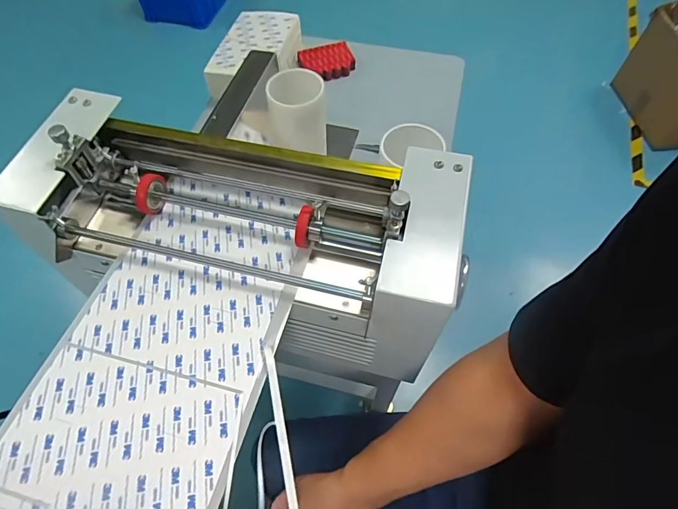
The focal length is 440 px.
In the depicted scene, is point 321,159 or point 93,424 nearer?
point 93,424

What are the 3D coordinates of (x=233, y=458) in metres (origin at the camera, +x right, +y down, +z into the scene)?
(-0.090, 0.174, 0.371)

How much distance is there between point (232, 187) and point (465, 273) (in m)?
0.387

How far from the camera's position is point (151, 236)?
508 millimetres

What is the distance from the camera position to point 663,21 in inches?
61.33

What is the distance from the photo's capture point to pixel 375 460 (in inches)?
18.38

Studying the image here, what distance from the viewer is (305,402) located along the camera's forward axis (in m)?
1.094

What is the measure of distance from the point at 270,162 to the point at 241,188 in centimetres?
5.2

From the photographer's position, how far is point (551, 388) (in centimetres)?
36.5

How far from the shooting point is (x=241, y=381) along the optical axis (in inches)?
16.12

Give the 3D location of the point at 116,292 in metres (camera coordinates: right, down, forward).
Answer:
(-0.240, 0.041, 0.462)

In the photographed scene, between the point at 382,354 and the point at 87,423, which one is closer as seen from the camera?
the point at 87,423

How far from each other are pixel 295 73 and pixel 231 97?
183 mm

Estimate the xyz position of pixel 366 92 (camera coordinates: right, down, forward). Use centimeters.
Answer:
(5.8, -35.8, 96.8)

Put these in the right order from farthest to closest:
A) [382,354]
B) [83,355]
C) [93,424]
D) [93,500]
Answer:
[382,354], [83,355], [93,424], [93,500]

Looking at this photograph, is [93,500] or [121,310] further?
[121,310]

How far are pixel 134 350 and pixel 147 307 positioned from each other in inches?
1.92

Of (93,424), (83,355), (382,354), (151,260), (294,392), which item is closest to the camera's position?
(93,424)

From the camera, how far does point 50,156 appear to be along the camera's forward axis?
0.488m

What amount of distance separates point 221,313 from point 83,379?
0.140 meters

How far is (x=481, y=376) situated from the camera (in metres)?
0.408

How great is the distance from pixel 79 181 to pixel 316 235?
0.928ft

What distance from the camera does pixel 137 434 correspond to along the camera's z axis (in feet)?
1.233
